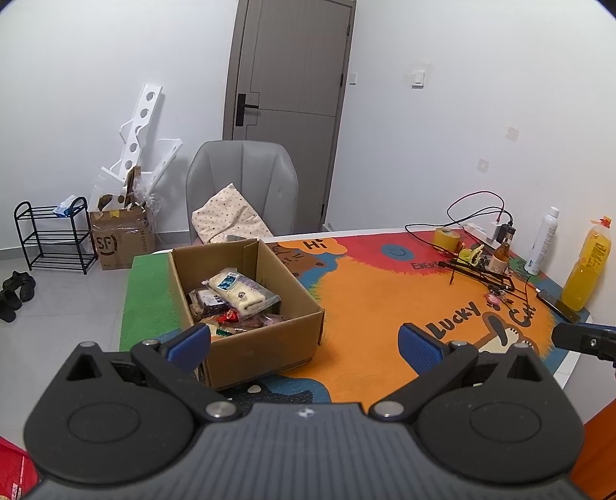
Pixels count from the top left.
- point [157, 108] camera distance: 1.55 metres.
- point [316, 101] camera distance: 1.94 metres.
- point [347, 141] camera distance: 2.01 metres.
- point [162, 99] camera distance: 1.54 metres.
- point [479, 360] camera distance: 0.08 metres.
- point [109, 162] camera distance: 1.57 metres.
